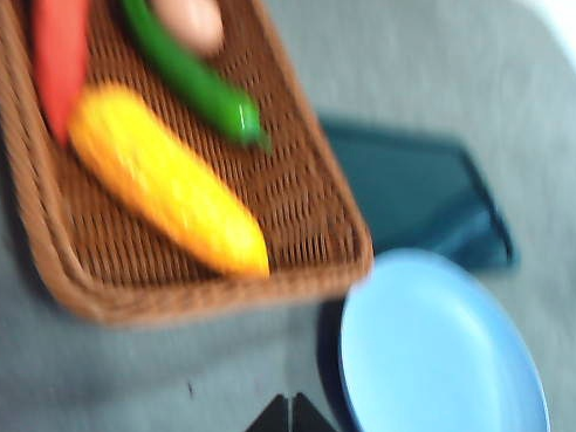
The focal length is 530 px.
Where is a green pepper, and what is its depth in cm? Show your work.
Location: (220, 103)
Edge pixels: (177, 93), (204, 64)
Size in pixels = sqrt((204 - 177)**2 + (93 - 64)**2) = 40 px
Real size ~ 2.8 cm
Depth = focal length * real size / size in pixels = 530 * 2.8 / 40 = 37.1 cm
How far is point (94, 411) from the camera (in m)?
0.27
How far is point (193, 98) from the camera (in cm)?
36.2
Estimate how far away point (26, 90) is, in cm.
25.6
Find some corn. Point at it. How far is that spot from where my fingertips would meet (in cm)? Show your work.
Where the fingertips would meet: at (295, 408), depth ~ 12.3 cm
Corn: at (122, 142), depth ~ 28.4 cm
Forward = object depth - fingertip depth = 28.4 - 12.3 = 16.1 cm
Right of the fingertips ~ -9.1 cm
Down from the fingertips ~ -10.3 cm
Total distance = sqrt(forward**2 + right**2 + down**2) = sqrt(16.1**2 + (-9.1)**2 + (-10.3)**2) = 21.2 cm
